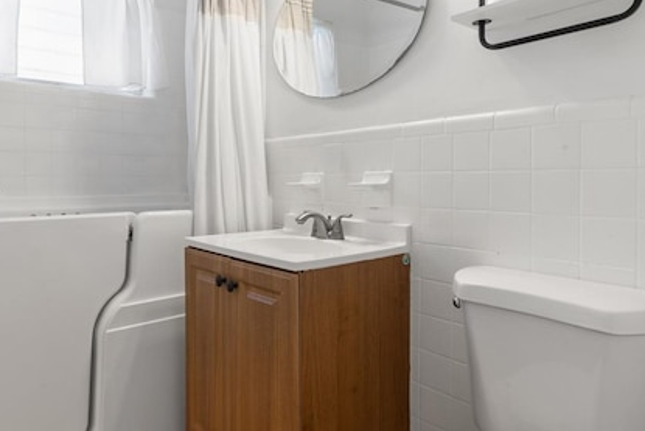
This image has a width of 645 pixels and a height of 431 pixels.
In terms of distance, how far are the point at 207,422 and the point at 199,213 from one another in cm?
76

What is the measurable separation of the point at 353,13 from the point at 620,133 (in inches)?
38.9

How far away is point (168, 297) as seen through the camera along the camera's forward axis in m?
1.68

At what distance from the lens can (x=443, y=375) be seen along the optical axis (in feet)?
4.58

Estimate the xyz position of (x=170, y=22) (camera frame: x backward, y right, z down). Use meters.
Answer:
(-2.51, -0.91, -1.15)

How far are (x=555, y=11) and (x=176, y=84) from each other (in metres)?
2.08

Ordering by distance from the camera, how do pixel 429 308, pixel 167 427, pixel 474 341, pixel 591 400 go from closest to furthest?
pixel 591 400 < pixel 474 341 < pixel 429 308 < pixel 167 427

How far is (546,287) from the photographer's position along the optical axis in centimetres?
103

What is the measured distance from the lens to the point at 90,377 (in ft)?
5.06

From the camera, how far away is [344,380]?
122 centimetres

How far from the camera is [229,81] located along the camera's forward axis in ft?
6.12

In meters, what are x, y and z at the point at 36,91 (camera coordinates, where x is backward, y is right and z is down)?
(-2.09, -1.43, -0.62)

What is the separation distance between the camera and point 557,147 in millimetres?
1144

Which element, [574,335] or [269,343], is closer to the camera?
[574,335]

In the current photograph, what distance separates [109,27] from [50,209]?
102 cm

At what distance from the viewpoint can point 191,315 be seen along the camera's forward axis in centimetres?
152

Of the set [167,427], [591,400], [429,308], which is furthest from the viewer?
[167,427]

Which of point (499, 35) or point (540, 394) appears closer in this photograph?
point (540, 394)

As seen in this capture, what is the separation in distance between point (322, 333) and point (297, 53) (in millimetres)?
1223

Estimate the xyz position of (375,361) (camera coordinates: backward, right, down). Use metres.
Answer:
(-1.32, 0.15, 0.42)

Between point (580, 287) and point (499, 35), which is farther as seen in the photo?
point (499, 35)

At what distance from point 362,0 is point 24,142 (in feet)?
5.71

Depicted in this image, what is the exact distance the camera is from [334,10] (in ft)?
5.57
